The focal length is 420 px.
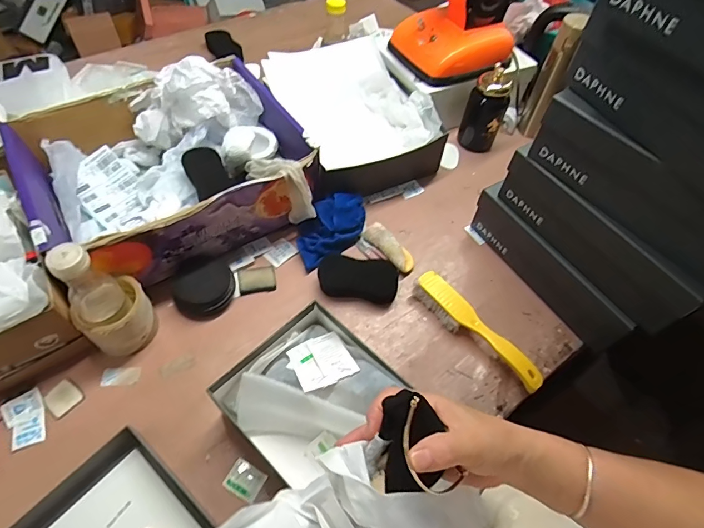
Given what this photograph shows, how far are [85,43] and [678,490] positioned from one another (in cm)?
239.2

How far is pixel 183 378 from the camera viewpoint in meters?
0.59

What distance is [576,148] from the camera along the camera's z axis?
534 mm

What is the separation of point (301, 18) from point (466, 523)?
115.7 centimetres

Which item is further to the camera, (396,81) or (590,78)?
(396,81)

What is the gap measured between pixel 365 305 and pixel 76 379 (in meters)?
0.42

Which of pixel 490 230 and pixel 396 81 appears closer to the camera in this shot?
pixel 490 230

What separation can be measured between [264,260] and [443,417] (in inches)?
17.50

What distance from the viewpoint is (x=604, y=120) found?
1.640 ft

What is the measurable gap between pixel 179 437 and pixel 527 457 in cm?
42.4

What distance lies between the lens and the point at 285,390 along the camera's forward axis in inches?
19.84

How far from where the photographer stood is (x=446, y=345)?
640 mm

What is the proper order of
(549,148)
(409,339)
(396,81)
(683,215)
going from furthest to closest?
(396,81), (409,339), (549,148), (683,215)

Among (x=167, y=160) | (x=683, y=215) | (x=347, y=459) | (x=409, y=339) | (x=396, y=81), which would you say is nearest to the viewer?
(x=347, y=459)

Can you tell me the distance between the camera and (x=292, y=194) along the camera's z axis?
2.227 ft

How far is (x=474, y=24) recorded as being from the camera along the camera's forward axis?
2.659ft

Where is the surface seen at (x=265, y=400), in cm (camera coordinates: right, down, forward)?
(-10.3, 16.3, 50.8)

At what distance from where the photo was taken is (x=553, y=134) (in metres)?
0.55

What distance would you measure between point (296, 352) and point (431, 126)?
49.5 cm

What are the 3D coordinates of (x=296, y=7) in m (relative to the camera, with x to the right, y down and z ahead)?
(-0.152, -0.696, 1.152)

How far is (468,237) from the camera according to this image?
0.77m

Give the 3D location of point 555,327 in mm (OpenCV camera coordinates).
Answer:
(320, 99, 668)

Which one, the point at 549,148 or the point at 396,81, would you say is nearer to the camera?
the point at 549,148
